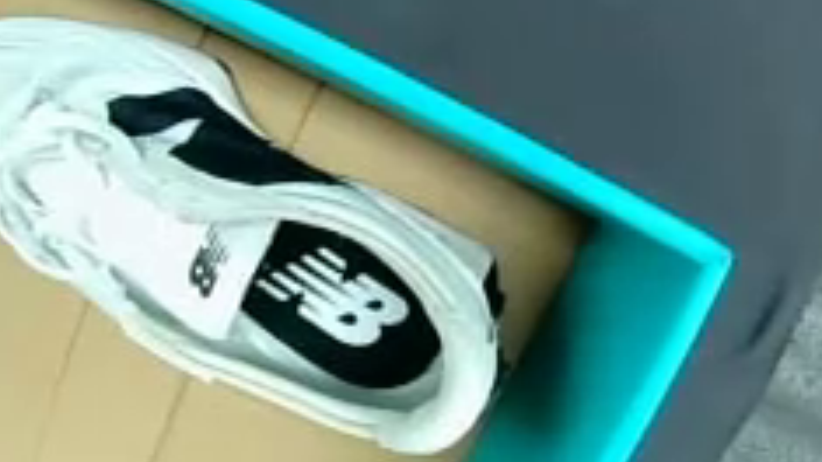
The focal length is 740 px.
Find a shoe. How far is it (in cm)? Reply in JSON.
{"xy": [99, 145], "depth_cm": 24.4}
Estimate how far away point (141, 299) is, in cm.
25.3
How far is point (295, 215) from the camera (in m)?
0.251
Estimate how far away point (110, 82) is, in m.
0.275
